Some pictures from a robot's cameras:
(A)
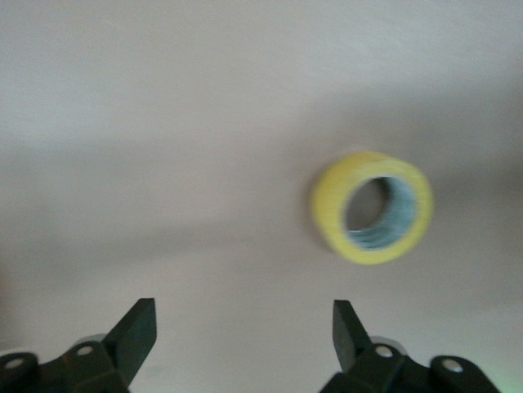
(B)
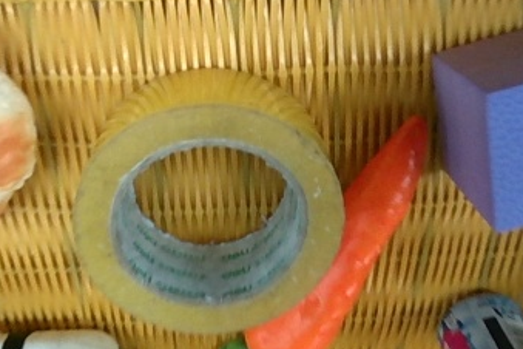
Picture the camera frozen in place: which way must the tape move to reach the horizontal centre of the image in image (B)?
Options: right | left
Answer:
right
